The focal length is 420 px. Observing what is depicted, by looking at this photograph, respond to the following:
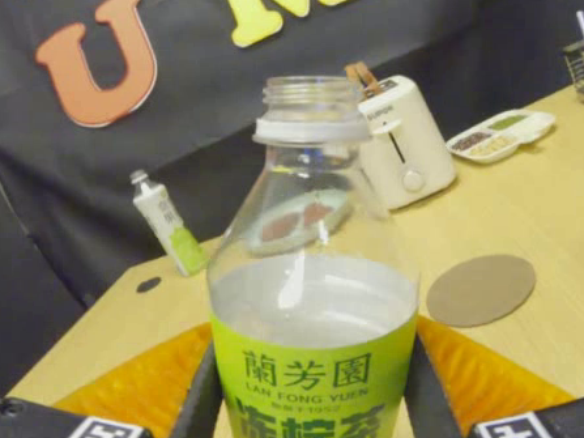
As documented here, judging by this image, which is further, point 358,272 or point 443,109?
point 443,109

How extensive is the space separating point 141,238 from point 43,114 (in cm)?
40.2

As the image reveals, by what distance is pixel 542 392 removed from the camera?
8.2cm

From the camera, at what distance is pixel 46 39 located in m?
0.784

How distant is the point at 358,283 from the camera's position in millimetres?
100

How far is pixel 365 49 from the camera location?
73.1 cm

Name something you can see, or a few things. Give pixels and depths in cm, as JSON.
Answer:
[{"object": "open juice bottle", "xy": [314, 327], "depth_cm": 9.7}, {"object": "coaster", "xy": [481, 289], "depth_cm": 31.3}]

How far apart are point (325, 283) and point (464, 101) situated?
2.546 ft

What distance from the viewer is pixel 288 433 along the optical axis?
0.346 ft

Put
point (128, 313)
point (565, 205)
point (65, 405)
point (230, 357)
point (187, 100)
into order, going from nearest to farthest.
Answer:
point (65, 405) → point (230, 357) → point (565, 205) → point (128, 313) → point (187, 100)

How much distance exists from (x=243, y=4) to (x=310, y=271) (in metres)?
0.811

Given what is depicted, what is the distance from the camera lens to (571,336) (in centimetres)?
21.9

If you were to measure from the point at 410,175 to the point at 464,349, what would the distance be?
42.0 cm

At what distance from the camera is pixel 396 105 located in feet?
1.561

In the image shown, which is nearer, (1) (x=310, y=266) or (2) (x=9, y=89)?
(1) (x=310, y=266)

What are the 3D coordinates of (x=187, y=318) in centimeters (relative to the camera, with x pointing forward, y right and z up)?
(51.7, -13.3, -14.9)

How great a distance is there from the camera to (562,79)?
2.300 ft

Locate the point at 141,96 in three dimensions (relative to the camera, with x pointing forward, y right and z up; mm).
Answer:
(809, -320, 284)
